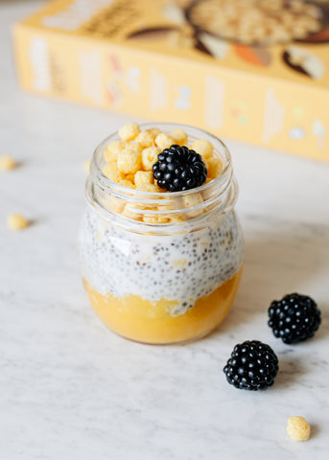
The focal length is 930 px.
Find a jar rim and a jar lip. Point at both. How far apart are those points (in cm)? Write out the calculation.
Jar rim: at (157, 199), depth ≈ 38.3 cm
Jar lip: at (160, 195), depth ≈ 38.0 cm
Offset across the image ≈ 0.2 cm
Depth offset = 38.3 - 38.0 = 0.3 cm
Straight-line distance = √(offset across the image² + depth offset²) = √(0.2² + 0.3²) = 0.4 cm
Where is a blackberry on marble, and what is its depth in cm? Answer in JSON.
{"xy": [251, 366], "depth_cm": 40.0}
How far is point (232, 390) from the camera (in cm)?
41.2
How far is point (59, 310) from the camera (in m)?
0.456
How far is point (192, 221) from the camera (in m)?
0.393
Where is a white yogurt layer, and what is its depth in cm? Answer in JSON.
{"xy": [160, 260], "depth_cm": 39.7}
